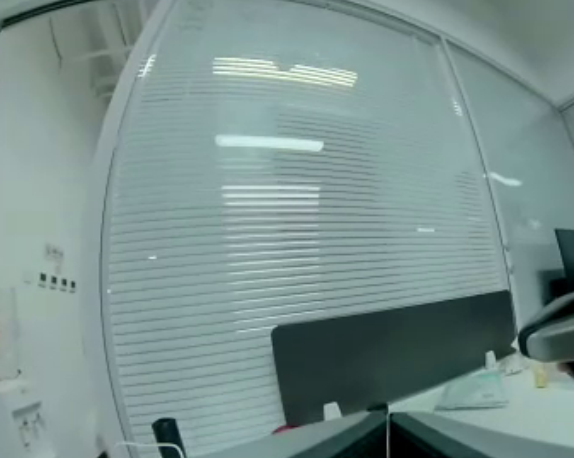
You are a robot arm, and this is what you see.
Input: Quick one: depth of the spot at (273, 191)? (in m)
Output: That's 0.718 m.
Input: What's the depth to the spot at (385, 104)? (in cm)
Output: Around 88.9 cm.
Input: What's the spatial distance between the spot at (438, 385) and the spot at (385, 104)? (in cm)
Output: I'd say 97.3 cm.
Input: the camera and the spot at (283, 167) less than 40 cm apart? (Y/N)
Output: N
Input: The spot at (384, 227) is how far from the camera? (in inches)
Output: Around 28.4 in.
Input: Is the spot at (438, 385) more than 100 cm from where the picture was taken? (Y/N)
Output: N
